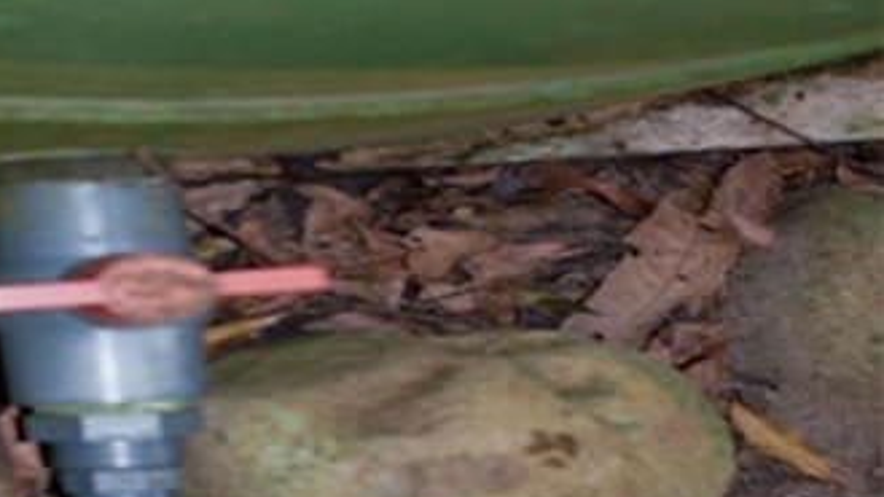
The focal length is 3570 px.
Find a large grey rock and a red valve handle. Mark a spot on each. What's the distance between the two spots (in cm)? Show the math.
Large grey rock: at (452, 484), depth ≈ 109.0 cm
Red valve handle: at (138, 288), depth ≈ 98.9 cm
Offset across the image ≈ 11.1 cm
Depth offset = 109.0 − 98.9 = 10.1 cm
Straight-line distance = √(offset across the image² + depth offset²) = √(11.1² + 10.1²) = 15.0 cm
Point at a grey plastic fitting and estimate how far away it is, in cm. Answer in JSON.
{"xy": [84, 355], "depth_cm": 100.3}
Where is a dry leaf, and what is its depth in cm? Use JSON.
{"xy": [678, 256], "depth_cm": 122.5}
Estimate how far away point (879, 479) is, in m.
1.248
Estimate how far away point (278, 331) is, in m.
1.155
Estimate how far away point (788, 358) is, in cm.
123.2
